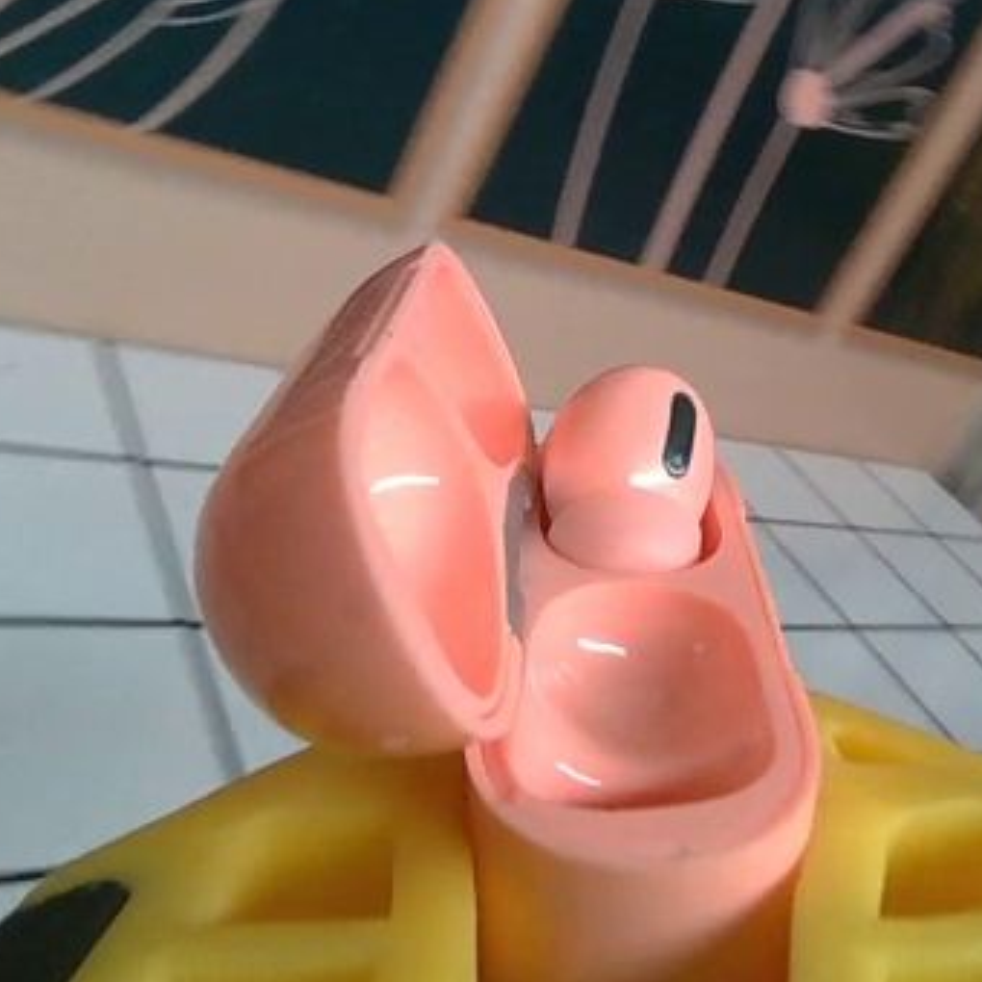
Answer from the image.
### Which of the earbud and the lid seen at (365, 509) is the camera farther from?
the earbud

### Check whether the width of the earbud is under 1 inch. Write 1 for yes and 0 for no.
1

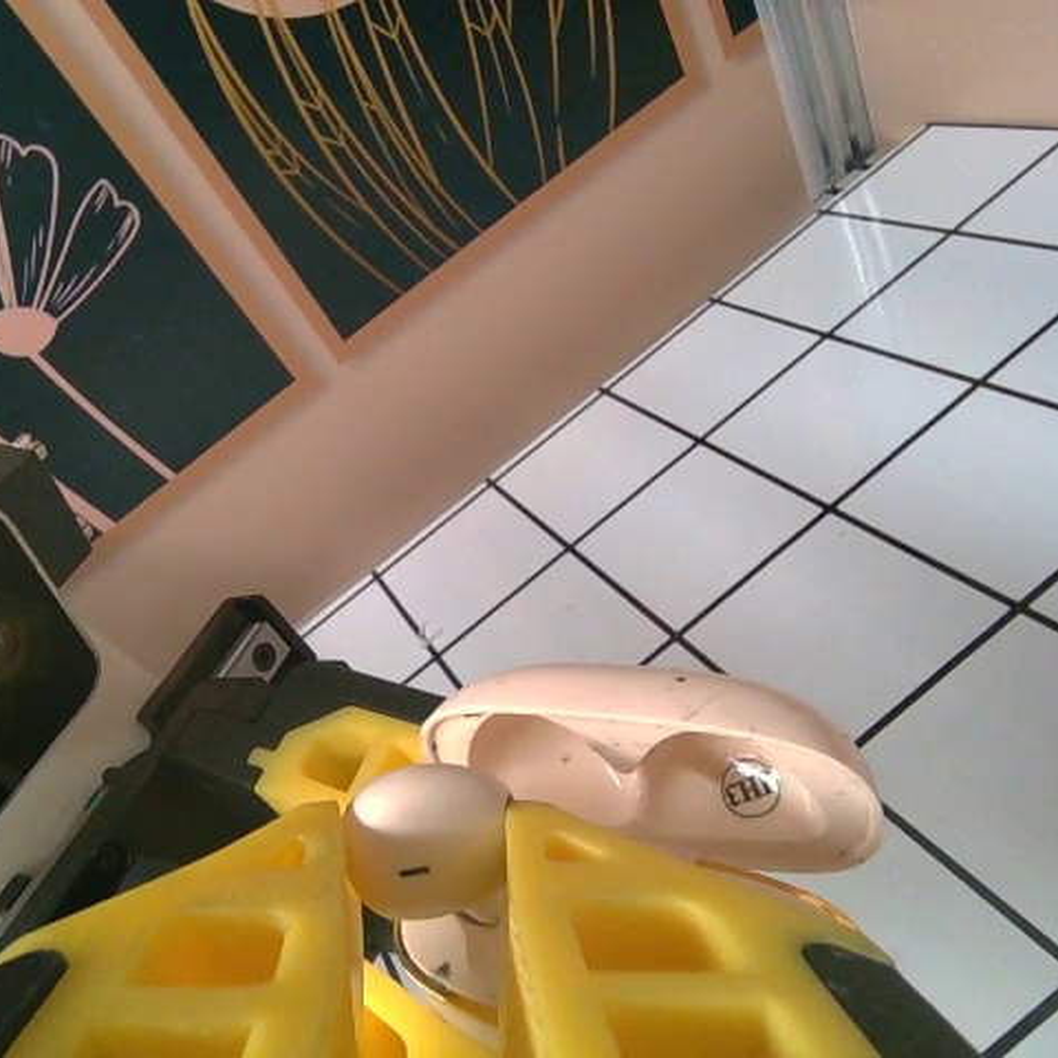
### Check whether the width of the cream earbud is under 1 inch. Write 1 for yes and 0 for no.
1

